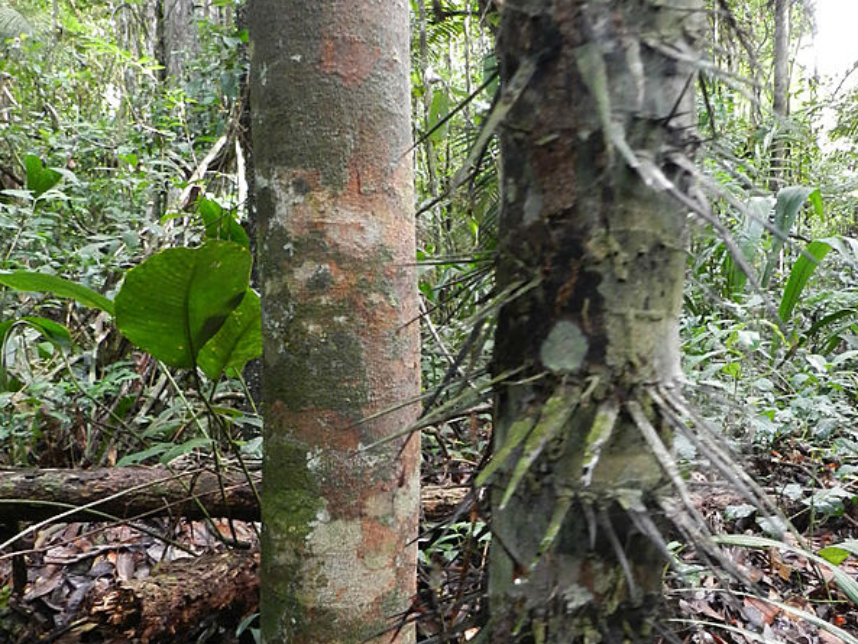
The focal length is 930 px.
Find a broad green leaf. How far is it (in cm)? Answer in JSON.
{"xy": [183, 300], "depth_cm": 120.1}
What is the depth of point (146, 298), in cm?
119.8
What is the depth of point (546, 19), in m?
0.557
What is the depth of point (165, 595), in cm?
132.5
